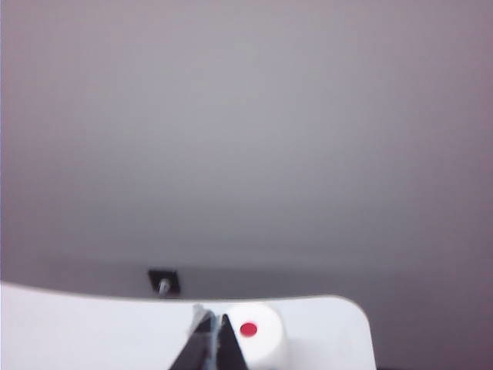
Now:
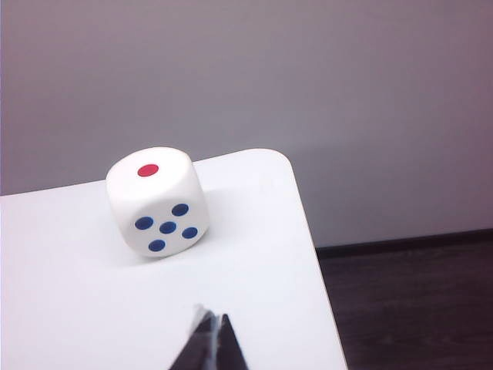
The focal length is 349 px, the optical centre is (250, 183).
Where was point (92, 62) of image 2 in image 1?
[198, 175]
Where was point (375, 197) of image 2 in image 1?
[445, 328]
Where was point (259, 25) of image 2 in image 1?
[346, 164]
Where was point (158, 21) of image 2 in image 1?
[259, 152]
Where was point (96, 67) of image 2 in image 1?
[201, 179]
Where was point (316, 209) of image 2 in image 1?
[380, 328]
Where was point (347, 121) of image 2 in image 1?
[421, 253]
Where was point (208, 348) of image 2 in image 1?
on the gripper
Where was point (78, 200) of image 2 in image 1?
[178, 319]
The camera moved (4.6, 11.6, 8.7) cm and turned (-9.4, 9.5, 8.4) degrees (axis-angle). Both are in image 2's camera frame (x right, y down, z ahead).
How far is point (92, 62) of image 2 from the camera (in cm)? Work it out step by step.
Same point in image 1: (198, 175)
Lens distortion: small
Corrected for the turn = (198, 175) rotated by (9.4, -9.5, -8.4) degrees = (130, 128)
Parallax in y = 128 - 62 = 66 px
Pixels from centre = 128 - 183 = -55 px
Depth = (focal length * move down - pixels from centre * move ahead) / parallax = (349 * 11.6 - (-55) * 8.7) / 66 = (4048.4 - (-478.5)) / 66 = 4526.9 / 66 = 68.6 cm
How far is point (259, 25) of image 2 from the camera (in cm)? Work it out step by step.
Same point in image 1: (346, 164)
Lens distortion: small
Corrected for the turn = (346, 164) rotated by (9.4, -9.5, -8.4) degrees = (280, 97)
Parallax in y = 97 - 25 = 72 px
Pixels from centre = 97 - 183 = -86 px
Depth = (focal length * move down - pixels from centre * move ahead) / parallax = (349 * 11.6 - (-86) * 8.7) / 72 = (4048.4 - (-748.2)) / 72 = 4796.6 / 72 = 66.6 cm
